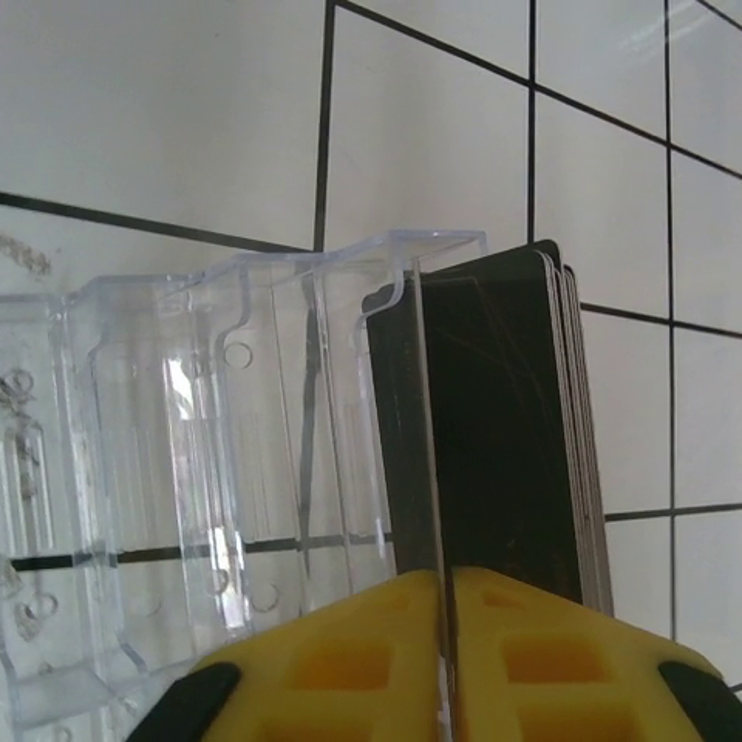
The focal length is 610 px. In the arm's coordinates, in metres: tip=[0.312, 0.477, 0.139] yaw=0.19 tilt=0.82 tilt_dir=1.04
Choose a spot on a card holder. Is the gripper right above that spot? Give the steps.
Card holder: pixel (172, 435)
Going straight down, the gripper lands at: (223, 527)
Gap right in the image: about -0.017 m
Gap up in the image: about 0.030 m
Image right, in the arm's axes = (cos(yaw), sin(yaw)) = (cos(0.19), sin(0.19)) = (0.982, 0.189)
Image up, in the arm's axes = (-sin(yaw), cos(yaw)) = (-0.189, 0.982)
Move = gap right * image right + gap up * image up = -0.017 * (0.982, 0.189) + 0.030 * (-0.189, 0.982) = (-0.022, 0.026) m
Goal = tip + move = (0.312, 0.477) + (-0.022, 0.026) = (0.290, 0.503) m
Length of the move = sqrt((-0.022)^2 + 0.026^2) = 0.034 m
Lined up (within 0.02 m)? 0.034 >= 0.02, so no
